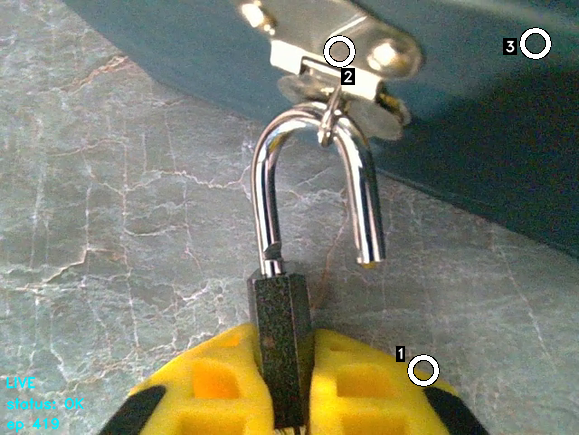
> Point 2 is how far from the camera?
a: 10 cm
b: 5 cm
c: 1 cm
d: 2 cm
b
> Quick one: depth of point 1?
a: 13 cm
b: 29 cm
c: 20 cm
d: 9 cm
d
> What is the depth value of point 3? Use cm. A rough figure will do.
3 cm
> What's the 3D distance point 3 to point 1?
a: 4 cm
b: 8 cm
b
